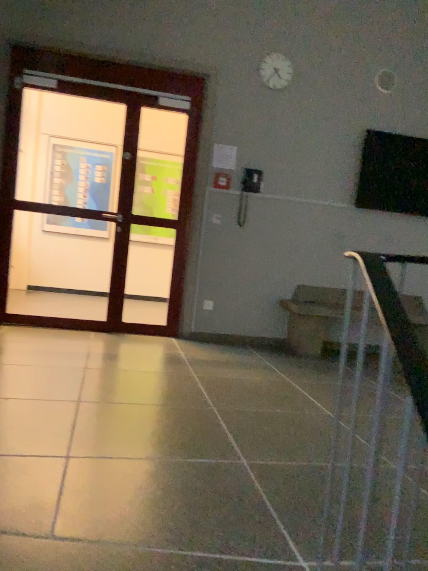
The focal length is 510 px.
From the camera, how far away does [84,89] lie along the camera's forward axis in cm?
444

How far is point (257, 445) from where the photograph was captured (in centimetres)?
230

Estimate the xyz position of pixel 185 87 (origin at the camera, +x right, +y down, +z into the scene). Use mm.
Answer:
(-257, -1778, 4578)

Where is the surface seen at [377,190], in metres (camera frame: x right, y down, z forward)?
(1.57, -0.91, 4.92)

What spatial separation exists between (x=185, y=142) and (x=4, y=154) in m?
1.58

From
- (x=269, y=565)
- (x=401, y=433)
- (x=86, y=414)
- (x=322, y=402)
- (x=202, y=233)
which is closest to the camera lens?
(x=401, y=433)

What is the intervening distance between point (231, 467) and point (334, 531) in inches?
20.7

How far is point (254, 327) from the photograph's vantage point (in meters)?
4.91

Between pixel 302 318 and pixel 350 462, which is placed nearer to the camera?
pixel 350 462

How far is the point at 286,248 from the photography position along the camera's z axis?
490 cm

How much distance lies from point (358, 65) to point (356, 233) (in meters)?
1.58

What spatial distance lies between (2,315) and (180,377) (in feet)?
6.54

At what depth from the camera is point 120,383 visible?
3051 mm

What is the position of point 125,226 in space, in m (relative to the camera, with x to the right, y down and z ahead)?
(-0.81, -0.54, 4.65)

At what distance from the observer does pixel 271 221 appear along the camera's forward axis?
4.85 meters

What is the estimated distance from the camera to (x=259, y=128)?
4748 mm

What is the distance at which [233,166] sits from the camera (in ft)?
15.6

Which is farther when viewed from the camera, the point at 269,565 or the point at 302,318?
the point at 302,318

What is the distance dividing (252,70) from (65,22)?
167cm

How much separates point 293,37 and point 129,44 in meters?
1.49

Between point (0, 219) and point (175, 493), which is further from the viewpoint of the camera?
point (0, 219)

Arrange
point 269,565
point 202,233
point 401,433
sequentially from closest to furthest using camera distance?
point 401,433 < point 269,565 < point 202,233

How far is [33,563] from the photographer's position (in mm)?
1323
